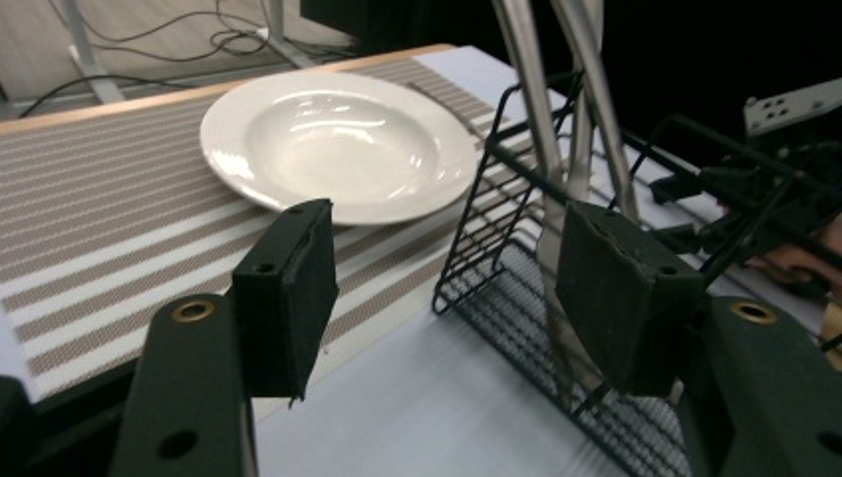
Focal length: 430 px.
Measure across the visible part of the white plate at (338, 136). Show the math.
Physical span: about 20.4 cm
Edges: (203, 148), (473, 148)
Span in pixels = 473 - 203 = 270 px
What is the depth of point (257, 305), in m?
0.07
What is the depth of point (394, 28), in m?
1.85
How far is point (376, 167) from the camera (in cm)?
36.1
